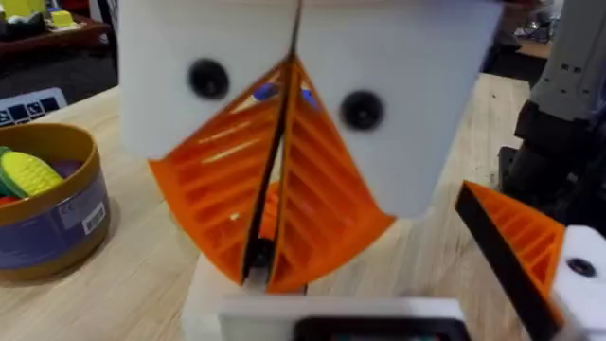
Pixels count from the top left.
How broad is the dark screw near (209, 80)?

1.2 centimetres.

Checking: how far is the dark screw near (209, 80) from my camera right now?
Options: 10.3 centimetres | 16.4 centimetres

10.3 centimetres

